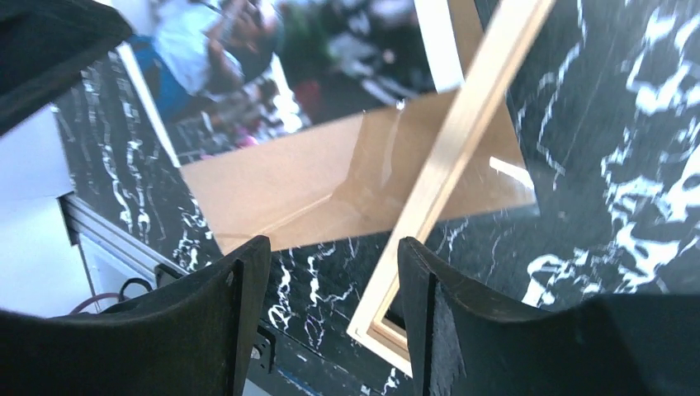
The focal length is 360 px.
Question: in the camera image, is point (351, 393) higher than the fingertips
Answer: No.

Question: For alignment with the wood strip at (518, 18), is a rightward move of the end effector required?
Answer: Yes.

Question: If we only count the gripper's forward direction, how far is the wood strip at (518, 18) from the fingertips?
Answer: 8.4 centimeters more.

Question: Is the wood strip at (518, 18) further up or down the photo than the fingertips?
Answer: In the photo, the wood strip at (518, 18) appears further up.

